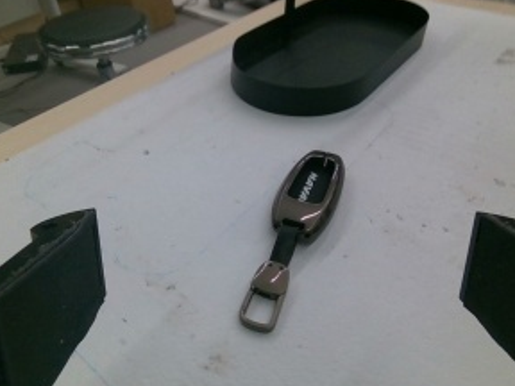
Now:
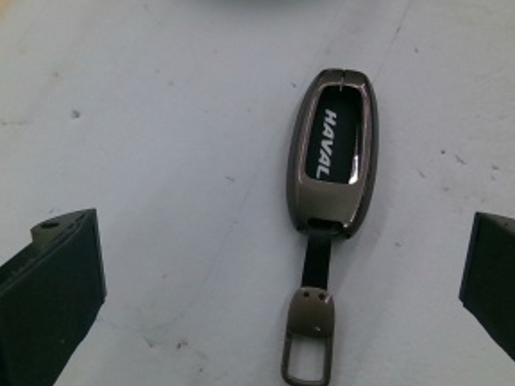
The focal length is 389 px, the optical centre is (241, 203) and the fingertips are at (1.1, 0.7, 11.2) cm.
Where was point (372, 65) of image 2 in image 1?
[349, 159]
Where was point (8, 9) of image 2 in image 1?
[125, 99]
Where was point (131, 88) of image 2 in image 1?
[187, 146]
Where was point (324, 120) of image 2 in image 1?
[308, 176]
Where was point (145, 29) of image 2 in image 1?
[207, 120]
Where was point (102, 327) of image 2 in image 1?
[117, 267]
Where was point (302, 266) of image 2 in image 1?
[271, 249]
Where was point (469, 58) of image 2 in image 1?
[414, 166]
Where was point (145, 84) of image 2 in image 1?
[197, 145]
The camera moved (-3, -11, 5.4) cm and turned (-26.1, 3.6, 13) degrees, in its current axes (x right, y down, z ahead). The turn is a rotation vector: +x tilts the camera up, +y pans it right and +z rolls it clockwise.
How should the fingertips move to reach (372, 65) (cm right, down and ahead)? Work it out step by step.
In image 1: (349, 159)
Lens distortion: small
Corrected for the turn = (349, 159) rotated by (26.1, -3.6, -13) degrees = (304, -68)
Parallax in y = -68 − 65 = -133 px
Pixels from centre = -68 − 203 = -271 px
Depth = (focal length × move down − pixels from centre × move ahead) ÷ parallax = (389 × (-11) − (-271) × 5.4) ÷ (-133) = (-4279 − (-1463.4)) ÷ (-133) = -2815.6 ÷ (-133) = 21.2 cm
Right of the camera = (x − centre x) × depth ÷ focal length = (372 − 241) × 21.2 ÷ 389 = 7.1 cm
Down from the camera = (y − centre y) × depth ÷ focal length = (65 − 203) × 21.2 ÷ 389 = -7.5 cm
Offset = (right, down, depth) − fingertips = (7.1, -7.5, 21.2) − (1.1, 0.7, 11.2) = (6.0, -8.2, 10.0) cm
Between the fingers? no
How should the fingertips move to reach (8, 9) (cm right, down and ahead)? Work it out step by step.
In image 1: (125, 99)
Lens distortion: small
Corrected for the turn = (125, 99) rotated by (26.1, -3.6, -13) degrees = (13, -95)
Parallax in y = -95 − 9 = -104 px
Pixels from centre = -95 − 203 = -298 px
Depth = (focal length × move down − pixels from centre × move ahead) ÷ parallax = (389 × (-11) − (-298) × 5.4) ÷ (-104) = (-4279 − (-1609.2)) ÷ (-104) = -2669.8 ÷ (-104) = 25.7 cm
Right of the camera ≈ -15.6 cm
Down from the camera ≈ -13.0 cm
Offset = (right, down, depth) − fingertips = (-15.6, -13.0, 25.7) − (1.1, 0.7, 11.2) = (-16.7, -13.7, 14.5) cm
Between the fingers? no
